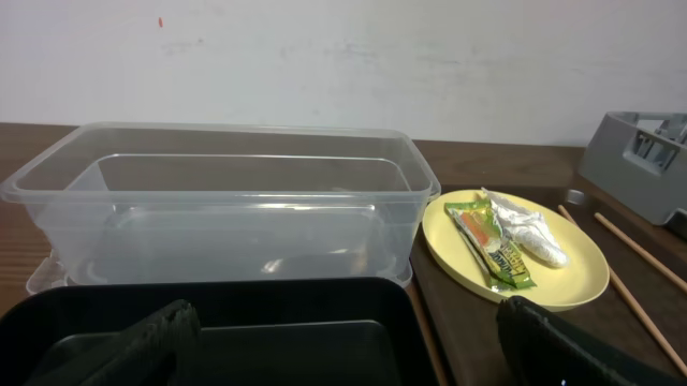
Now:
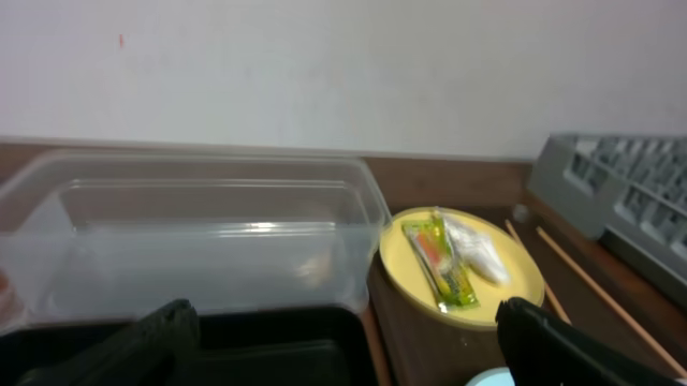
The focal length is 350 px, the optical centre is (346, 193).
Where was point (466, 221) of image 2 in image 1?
[515, 200]
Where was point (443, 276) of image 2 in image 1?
[492, 254]
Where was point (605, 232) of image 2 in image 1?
[676, 216]
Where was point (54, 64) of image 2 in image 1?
[98, 49]
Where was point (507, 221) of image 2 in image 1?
[560, 206]
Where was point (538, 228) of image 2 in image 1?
[596, 214]
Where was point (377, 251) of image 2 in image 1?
[420, 227]
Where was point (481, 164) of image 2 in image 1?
[526, 149]
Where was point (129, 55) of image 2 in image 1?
[168, 38]
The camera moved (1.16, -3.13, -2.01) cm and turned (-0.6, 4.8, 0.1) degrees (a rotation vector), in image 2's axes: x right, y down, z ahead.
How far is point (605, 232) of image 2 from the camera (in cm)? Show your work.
Match in image 1: (676, 216)
Lens distortion: small
Corrected for the turn = (676, 216) rotated by (0.6, -4.8, -0.1) degrees = (624, 210)
Parallax in y = 210 - 232 = -22 px
Pixels from centre = 210 - 193 = 17 px
Depth = (focal length · move down - pixels from centre · move ahead) / parallax = (350 · (-3.13) - 17 · (-2.01)) / (-22) = (-1095.5 - (-34.17)) / (-22) = -1061.33 / (-22) = 48.2 cm
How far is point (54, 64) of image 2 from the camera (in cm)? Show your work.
Match in image 1: (98, 49)
Lens distortion: small
Corrected for the turn = (98, 49) rotated by (0.6, -4.8, -0.1) degrees = (49, 35)
Parallax in y = 35 - 64 = -29 px
Pixels from centre = 35 - 193 = -158 px
Depth = (focal length · move down - pixels from centre · move ahead) / parallax = (350 · (-3.13) - (-158) · (-2.01)) / (-29) = (-1095.5 - 317.58) / (-29) = -1413.08 / (-29) = 48.7 cm
